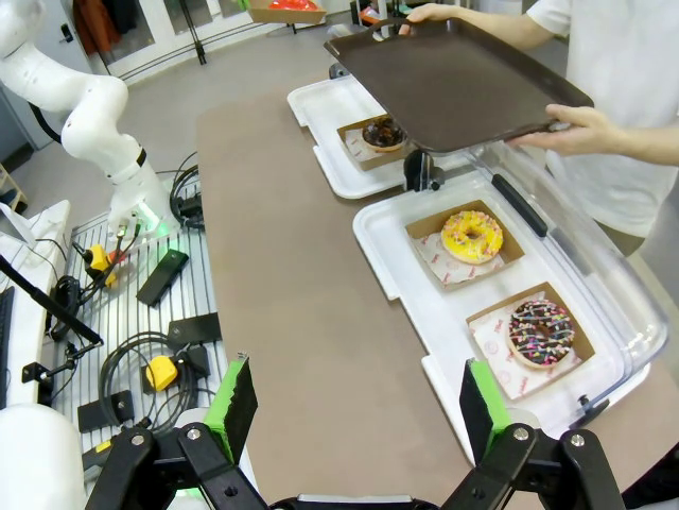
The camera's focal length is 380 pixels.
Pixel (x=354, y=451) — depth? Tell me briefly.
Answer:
44.0 cm or so.
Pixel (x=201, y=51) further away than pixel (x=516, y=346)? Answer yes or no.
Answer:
yes
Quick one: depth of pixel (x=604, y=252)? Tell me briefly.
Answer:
About 33.9 cm.
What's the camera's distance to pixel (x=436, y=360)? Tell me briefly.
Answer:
I'd say 47.1 cm.
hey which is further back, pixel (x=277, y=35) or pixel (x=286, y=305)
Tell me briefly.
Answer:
Pixel (x=277, y=35) is the farther one.
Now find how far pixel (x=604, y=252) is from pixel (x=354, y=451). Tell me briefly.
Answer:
approx 37.1 cm
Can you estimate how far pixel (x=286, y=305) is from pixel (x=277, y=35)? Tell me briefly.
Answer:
382.6 cm
